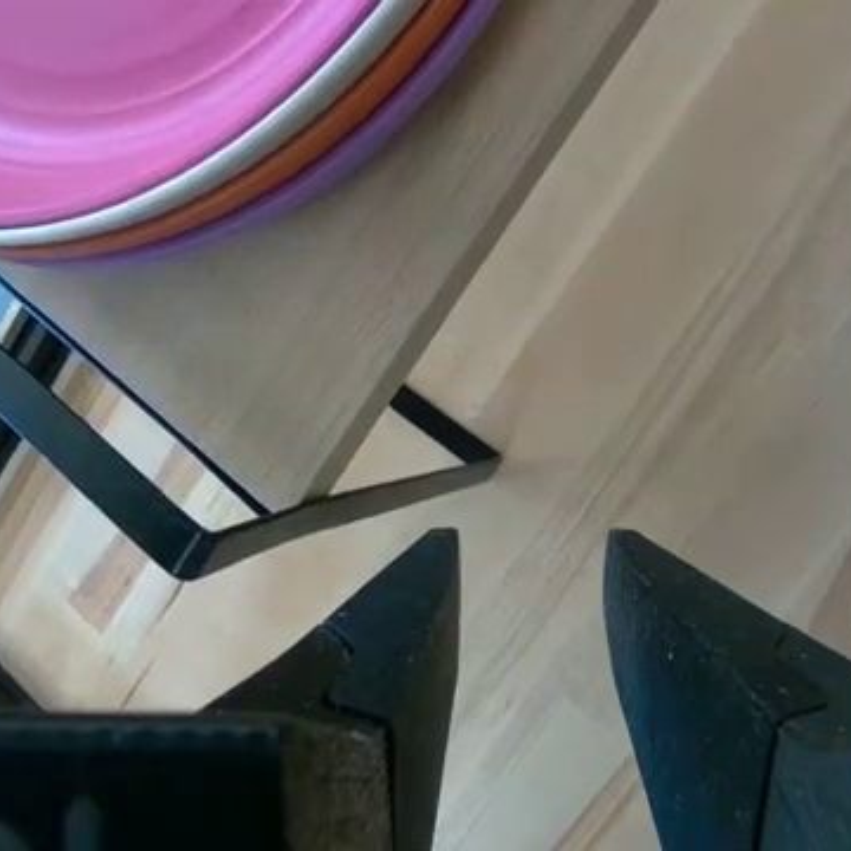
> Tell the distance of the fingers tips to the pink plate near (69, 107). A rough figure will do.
Around 12 centimetres to the pink plate near (69, 107).
